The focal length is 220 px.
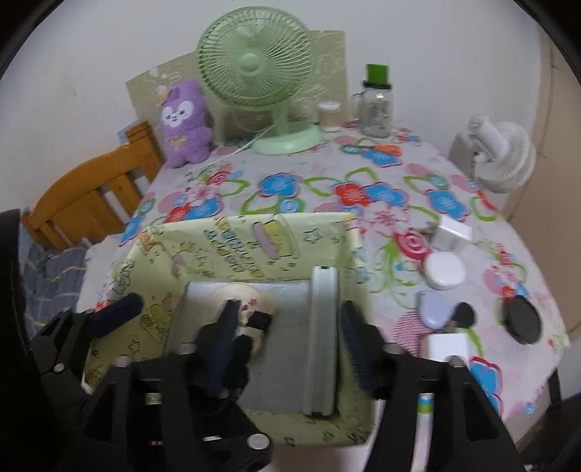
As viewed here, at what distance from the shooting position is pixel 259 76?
28.9 cm

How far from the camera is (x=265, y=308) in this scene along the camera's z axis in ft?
0.683

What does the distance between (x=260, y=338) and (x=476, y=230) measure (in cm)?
33.4

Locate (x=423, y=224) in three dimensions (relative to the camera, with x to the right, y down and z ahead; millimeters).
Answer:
(189, -34, 272)

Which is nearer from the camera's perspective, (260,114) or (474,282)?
(474,282)

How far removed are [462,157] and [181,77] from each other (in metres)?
1.015

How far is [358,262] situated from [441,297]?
13.9 cm

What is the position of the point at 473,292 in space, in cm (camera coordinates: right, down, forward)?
(22.0, 5.2, 19.5)

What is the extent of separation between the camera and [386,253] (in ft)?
0.824

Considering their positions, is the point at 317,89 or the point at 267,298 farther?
the point at 317,89

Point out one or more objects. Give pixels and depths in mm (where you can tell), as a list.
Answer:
- black disc [523, 320]
- white charger cube [452, 235]: 216 mm
- lilac case [434, 309]: 187 mm
- white remote [322, 338]: 151 mm
- white oval case [445, 270]: 204 mm
- white adapter [449, 345]: 146 mm

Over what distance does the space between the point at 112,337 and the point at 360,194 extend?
35.9 cm

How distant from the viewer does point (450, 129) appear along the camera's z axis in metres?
0.567

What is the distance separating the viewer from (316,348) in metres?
0.147

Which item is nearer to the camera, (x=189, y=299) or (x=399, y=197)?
(x=189, y=299)

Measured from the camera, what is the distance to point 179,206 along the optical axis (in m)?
0.378

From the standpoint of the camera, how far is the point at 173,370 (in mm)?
64

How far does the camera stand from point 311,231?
173 mm
